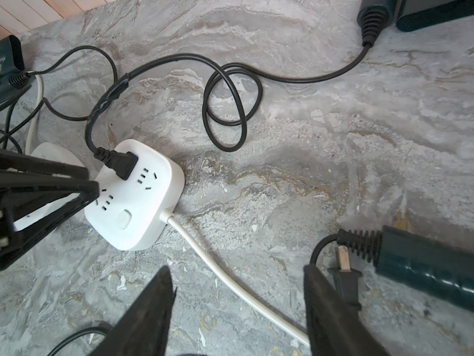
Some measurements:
From the camera's view, which of left or right makes the statement 'the black two-prong plug at pixel (345, 275) lies to the ___ of the power strip at pixel (123, 214)' true?

right

Moving from the power strip at pixel (123, 214) to the black two-prong plug at pixel (345, 275), does the horizontal pixel coordinate increase?

yes

Sweeping a ruler's edge bottom-to-top across the picture, which object does it meet first, the black two-prong plug at pixel (345, 275) or the power strip at pixel (123, 214)?

the black two-prong plug

